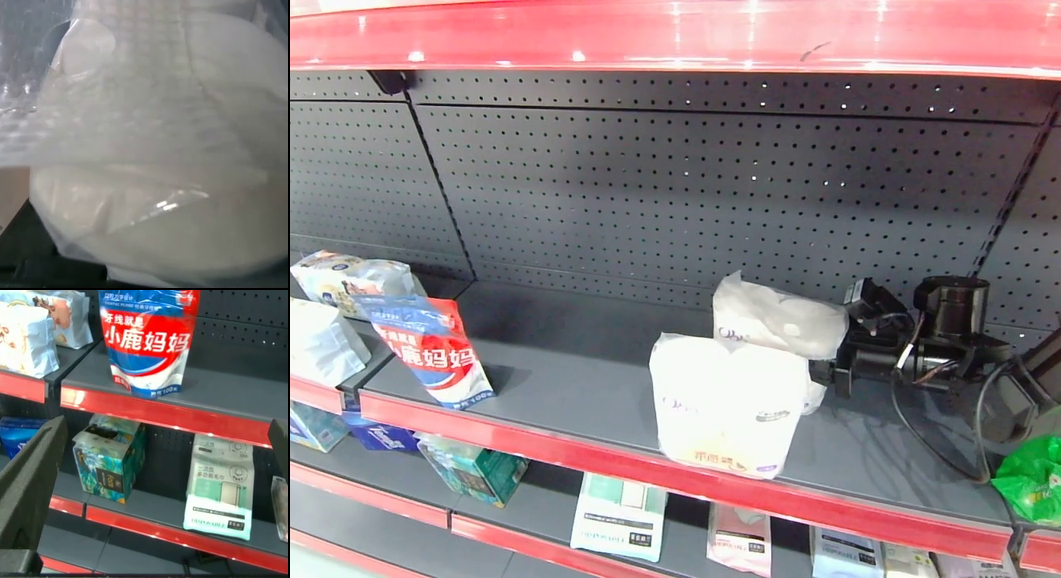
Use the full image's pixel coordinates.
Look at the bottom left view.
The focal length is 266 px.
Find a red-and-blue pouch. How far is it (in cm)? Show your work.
Location: (150, 339)
Opposite edges: (105, 344), (190, 344)
Size in pixels = 190 - 105 = 85 px
Physical size ≈ 13.2 cm
Depth = focal length * physical size / size in pixels = 266 * 13.2 / 85 = 41.3 cm
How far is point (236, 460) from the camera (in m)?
0.73
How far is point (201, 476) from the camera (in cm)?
70.5
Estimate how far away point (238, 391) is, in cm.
47.4
